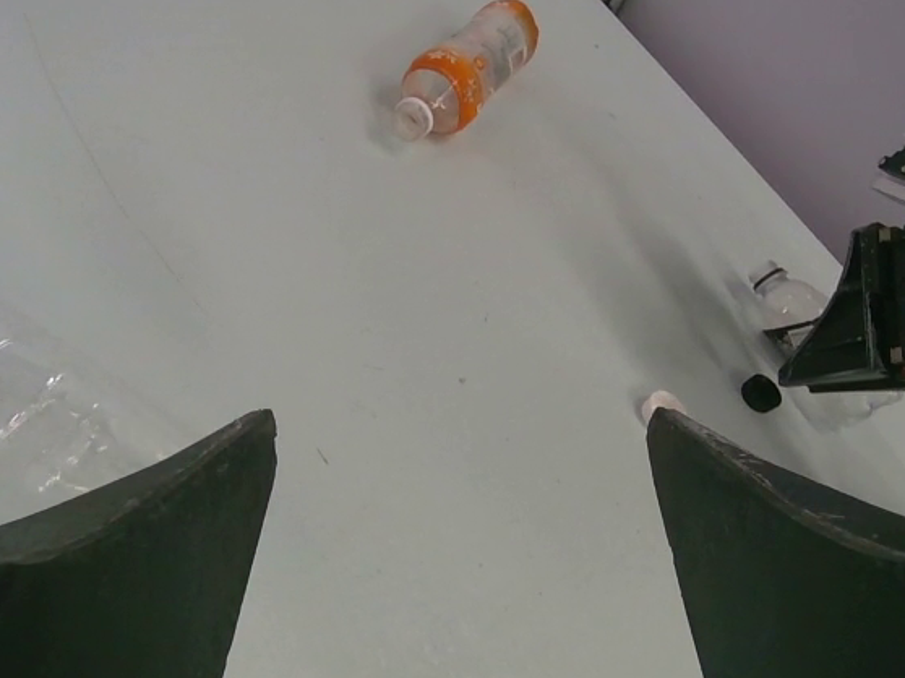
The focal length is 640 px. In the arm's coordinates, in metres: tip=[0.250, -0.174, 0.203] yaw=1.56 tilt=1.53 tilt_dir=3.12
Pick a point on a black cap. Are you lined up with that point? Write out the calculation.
Black cap: at (761, 393)
Where the gripper would land if lowered vertically: (309, 621)
Offset right in the picture: about 0.324 m
Offset up in the picture: about 0.197 m
Picture right, in the arm's axes = (cos(yaw), sin(yaw)) = (cos(1.56), sin(1.56)) = (0.011, 1.000)
Picture up, in the arm's axes = (-sin(yaw), cos(yaw)) = (-1.000, 0.011)
Move = offset right * picture right + offset up * picture up = 0.324 * (0.011, 1.000) + 0.197 * (-1.000, 0.011) = (-0.193, 0.326) m
Target = tip + move = (0.250, -0.174) + (-0.193, 0.326) = (0.057, 0.152) m
Length of the move = sqrt((-0.193)^2 + 0.326^2) = 0.379 m
Lined up (within 0.02 m)? 0.379 >= 0.02, so no
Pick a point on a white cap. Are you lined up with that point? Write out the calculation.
White cap: at (416, 120)
Where the gripper would land if lowered vertically: (309, 621)
Offset right in the picture: about 0.020 m
Offset up in the picture: about 0.354 m
Picture right, in the arm's axes = (cos(yaw), sin(yaw)) = (cos(1.56), sin(1.56)) = (0.011, 1.000)
Picture up, in the arm's axes = (-sin(yaw), cos(yaw)) = (-1.000, 0.011)
Move = offset right * picture right + offset up * picture up = 0.020 * (0.011, 1.000) + 0.354 * (-1.000, 0.011) = (-0.354, 0.024) m
Target = tip + move = (0.250, -0.174) + (-0.354, 0.024) = (-0.104, -0.150) m
Length of the move = sqrt((-0.354)^2 + 0.024^2) = 0.355 m
Lined up (within 0.02 m)? 0.355 >= 0.02, so no
